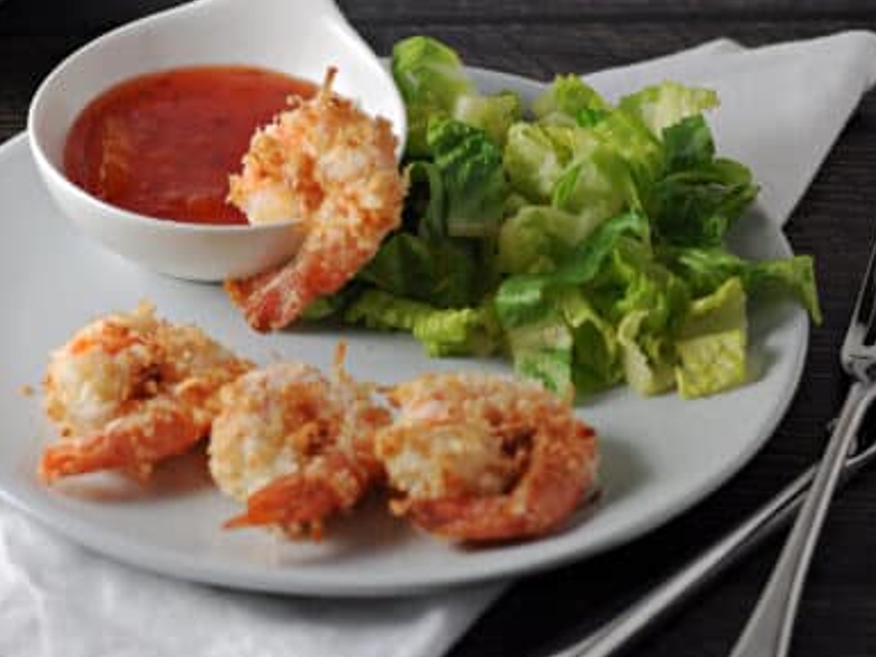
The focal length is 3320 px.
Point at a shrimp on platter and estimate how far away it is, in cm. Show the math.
Pixel: (317, 194)
Opposite edges: (274, 330), (333, 69)
Size in the image = sqrt((333 - 274)^2 + (330 - 69)^2) = 268 px
True size: about 6.5 cm
Depth = focal length * true size / size in the image = 3320 * 6.5 / 268 = 80.5 cm
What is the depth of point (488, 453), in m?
0.732
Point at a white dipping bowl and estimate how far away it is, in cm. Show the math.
Pixel: (205, 37)
Opposite edges: (69, 219), (333, 1)
Size in the image = sqrt((333 - 69)^2 + (219 - 1)^2) = 342 px
True size: about 9.1 cm
Depth = focal length * true size / size in the image = 3320 * 9.1 / 342 = 88.3 cm
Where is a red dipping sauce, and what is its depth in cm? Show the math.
Pixel: (176, 139)
Opposite edges: (69, 178), (315, 85)
Size in the image = sqrt((315 - 69)^2 + (178 - 85)^2) = 263 px
True size: about 6.8 cm
Depth = focal length * true size / size in the image = 3320 * 6.8 / 263 = 85.8 cm
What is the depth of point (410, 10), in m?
1.004
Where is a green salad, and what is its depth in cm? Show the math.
Pixel: (569, 237)
Opposite edges: (410, 187), (815, 310)
Size in the image = sqrt((815 - 410)^2 + (310 - 187)^2) = 423 px
True size: about 10.3 cm
Depth = focal length * true size / size in the image = 3320 * 10.3 / 423 = 80.8 cm
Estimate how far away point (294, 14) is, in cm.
89.5
